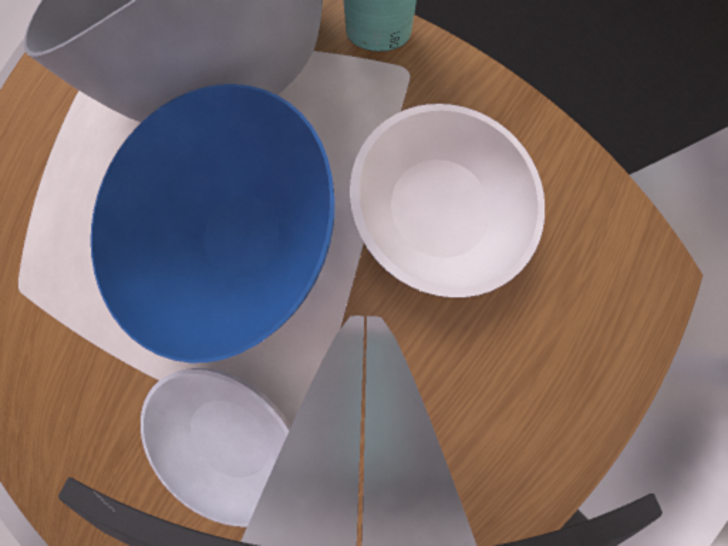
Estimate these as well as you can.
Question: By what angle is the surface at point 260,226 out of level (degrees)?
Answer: About 0°.

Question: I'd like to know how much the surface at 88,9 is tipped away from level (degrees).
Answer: About 88°.

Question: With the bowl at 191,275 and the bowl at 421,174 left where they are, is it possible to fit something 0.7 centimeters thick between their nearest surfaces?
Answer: Yep.

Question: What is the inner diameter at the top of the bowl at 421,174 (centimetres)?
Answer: About 10.6 centimeters.

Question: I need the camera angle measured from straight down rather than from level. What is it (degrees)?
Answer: About 4°.

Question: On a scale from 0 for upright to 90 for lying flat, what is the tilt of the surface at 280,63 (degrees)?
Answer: About 10°.

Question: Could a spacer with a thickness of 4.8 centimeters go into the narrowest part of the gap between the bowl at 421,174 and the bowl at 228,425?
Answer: Yep.

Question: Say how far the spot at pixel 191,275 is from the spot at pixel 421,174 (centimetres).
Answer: About 16.5 centimeters.

